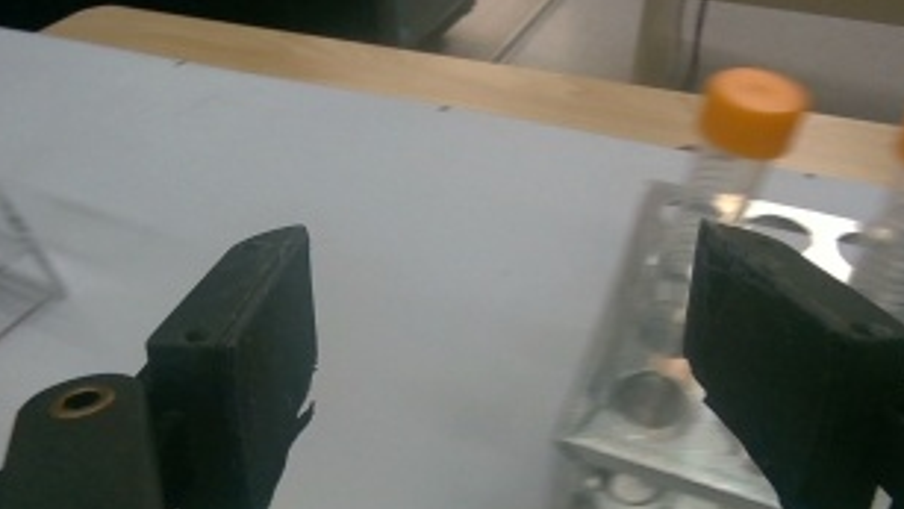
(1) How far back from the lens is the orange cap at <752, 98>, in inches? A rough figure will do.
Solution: 5 inches
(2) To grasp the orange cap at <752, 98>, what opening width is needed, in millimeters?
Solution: 18 millimeters
